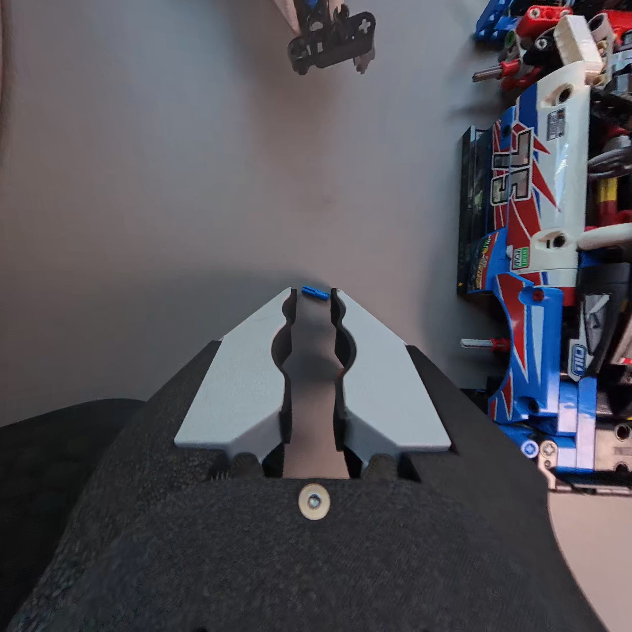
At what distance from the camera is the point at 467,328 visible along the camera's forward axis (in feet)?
0.52

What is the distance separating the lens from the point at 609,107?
10.7 centimetres

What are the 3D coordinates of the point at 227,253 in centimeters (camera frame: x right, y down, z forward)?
(-5.1, -3.6, 15.4)

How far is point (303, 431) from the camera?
0.15 metres

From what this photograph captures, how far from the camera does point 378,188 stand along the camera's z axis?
6.20 inches

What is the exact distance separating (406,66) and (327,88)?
0.162 feet

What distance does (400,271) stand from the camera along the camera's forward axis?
158 millimetres

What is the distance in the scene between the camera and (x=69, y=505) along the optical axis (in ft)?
0.42

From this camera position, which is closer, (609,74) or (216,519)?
(216,519)

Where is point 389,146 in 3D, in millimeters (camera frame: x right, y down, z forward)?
(44, -101, 158)

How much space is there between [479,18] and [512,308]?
180mm

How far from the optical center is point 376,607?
3.8 cm

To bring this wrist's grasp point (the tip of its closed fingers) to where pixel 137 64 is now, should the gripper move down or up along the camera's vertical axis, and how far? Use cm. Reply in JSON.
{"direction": "up", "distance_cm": 13.0}

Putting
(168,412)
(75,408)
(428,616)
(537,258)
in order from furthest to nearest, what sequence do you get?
(75,408)
(537,258)
(168,412)
(428,616)

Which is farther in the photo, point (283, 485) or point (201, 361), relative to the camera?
point (201, 361)

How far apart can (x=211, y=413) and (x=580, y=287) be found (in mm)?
146

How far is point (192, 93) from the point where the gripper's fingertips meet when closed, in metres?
0.14

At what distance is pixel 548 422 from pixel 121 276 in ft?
0.74

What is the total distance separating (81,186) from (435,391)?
0.21 meters

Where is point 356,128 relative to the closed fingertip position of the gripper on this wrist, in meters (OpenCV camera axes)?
(0.024, -0.097, 0.004)

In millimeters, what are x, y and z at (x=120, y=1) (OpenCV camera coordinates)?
(-112, -180, 152)

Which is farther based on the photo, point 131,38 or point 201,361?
point 131,38

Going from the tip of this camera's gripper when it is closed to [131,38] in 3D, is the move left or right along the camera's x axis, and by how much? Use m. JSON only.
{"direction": "left", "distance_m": 0.106}

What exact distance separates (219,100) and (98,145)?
73 mm

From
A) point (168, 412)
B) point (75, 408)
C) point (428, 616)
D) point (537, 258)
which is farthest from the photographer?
point (75, 408)

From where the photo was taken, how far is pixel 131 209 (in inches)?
5.97

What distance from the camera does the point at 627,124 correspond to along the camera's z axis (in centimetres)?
9.9
